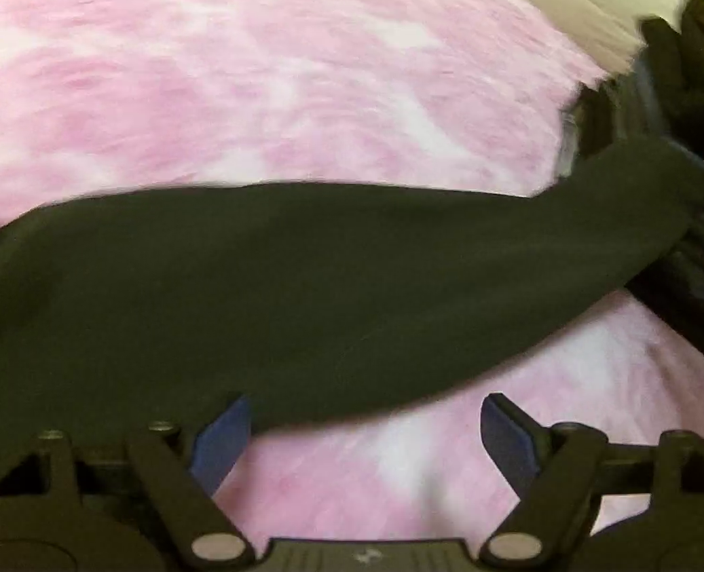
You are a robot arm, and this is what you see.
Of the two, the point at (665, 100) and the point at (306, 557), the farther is the point at (665, 100).
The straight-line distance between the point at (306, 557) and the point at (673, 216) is 14.2 in.
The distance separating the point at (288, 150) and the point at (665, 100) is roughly 11.9 in.
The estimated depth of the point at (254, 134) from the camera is 11.1 in.
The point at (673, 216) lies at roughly 12.3 in from the camera.
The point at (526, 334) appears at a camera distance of 10.9 in.
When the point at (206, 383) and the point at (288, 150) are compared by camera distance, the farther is the point at (288, 150).
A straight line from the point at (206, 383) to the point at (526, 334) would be 7.0 in long.
